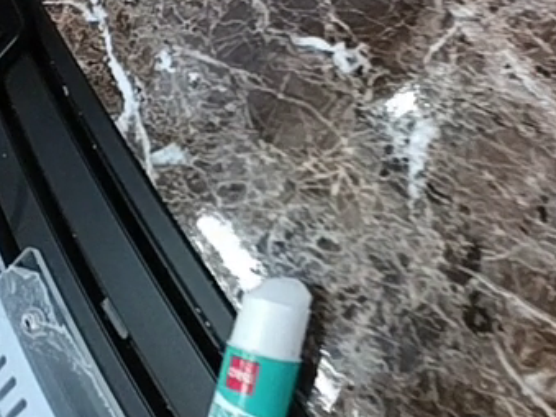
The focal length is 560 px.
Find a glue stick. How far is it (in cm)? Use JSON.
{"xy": [261, 358], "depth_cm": 15.9}
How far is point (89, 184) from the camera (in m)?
0.221
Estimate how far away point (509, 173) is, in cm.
16.5
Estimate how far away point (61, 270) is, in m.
0.218
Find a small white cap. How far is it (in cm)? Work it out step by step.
Location: (276, 309)
Opposite edges: (239, 307), (307, 324)
Size in the image = √((307 − 239)² + (324 − 307)²) = 70 px
True size ≈ 2.1 cm
Depth = focal length × true size / size in the image = 560 × 2.1 / 70 = 16.8 cm
